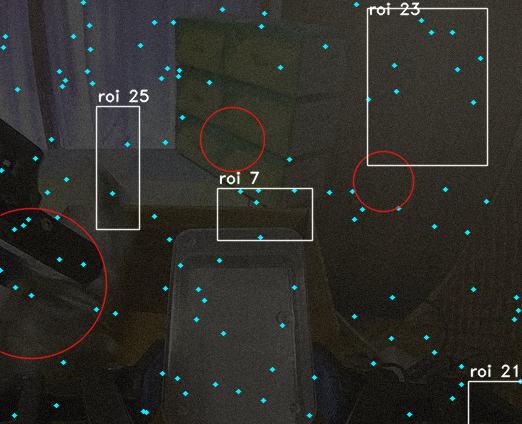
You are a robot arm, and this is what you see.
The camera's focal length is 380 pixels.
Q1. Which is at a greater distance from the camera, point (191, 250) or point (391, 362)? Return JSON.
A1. {"estimate": "point (391, 362)"}

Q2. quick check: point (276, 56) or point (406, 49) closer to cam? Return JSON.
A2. {"estimate": "point (276, 56)"}

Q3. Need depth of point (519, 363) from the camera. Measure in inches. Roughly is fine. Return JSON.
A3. {"estimate_in": 19}

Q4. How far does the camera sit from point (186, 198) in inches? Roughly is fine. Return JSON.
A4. {"estimate_in": 22}

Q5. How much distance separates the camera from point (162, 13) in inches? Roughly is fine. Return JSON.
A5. {"estimate_in": 51}

